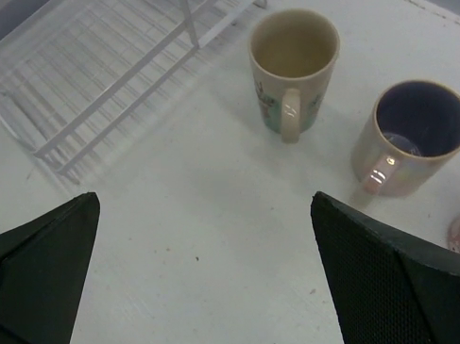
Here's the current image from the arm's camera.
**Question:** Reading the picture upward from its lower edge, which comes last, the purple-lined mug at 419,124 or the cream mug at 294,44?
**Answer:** The cream mug.

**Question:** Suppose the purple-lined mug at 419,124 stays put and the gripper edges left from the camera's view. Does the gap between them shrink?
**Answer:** No.

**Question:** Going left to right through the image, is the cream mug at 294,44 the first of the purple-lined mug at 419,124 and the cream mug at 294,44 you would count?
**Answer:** Yes.

